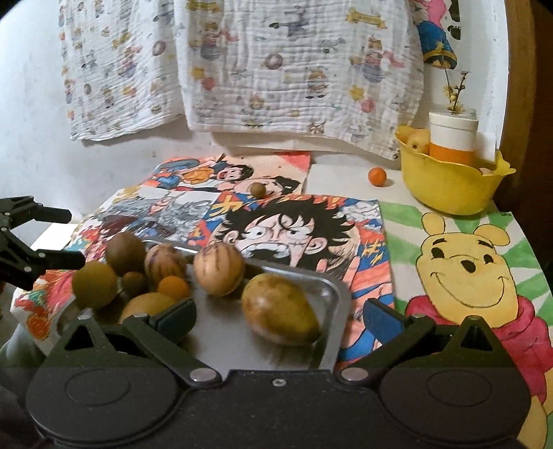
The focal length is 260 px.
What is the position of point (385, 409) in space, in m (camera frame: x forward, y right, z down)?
(0.043, 0.022, 0.037)

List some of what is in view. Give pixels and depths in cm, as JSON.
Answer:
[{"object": "metal tray", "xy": [330, 288], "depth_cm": 25.1}, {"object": "small brown ball", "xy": [257, 190], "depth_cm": 42.6}, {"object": "small orange", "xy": [174, 288], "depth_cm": 24.0}, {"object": "patterned cloth", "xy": [276, 69], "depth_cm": 41.8}, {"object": "yellow bowl", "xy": [449, 183], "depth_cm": 30.5}, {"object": "mango-like fruit", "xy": [280, 314], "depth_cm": 19.3}]

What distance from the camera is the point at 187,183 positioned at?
513mm

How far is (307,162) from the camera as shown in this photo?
52.9 cm

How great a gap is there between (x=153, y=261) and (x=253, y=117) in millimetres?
362

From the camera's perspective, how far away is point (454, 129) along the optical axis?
0.289 meters

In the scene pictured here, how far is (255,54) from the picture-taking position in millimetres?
405

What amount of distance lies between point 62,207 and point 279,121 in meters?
1.135

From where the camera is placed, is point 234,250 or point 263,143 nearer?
point 234,250

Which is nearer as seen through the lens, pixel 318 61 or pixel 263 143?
pixel 318 61

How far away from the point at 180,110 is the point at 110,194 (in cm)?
46.7

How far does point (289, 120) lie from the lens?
47.7cm

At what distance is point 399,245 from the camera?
31.1cm

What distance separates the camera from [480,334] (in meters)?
0.063

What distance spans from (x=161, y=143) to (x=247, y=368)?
612 mm

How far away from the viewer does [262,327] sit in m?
0.196

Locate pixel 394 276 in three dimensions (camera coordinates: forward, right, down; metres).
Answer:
(0.263, 0.126, 0.043)
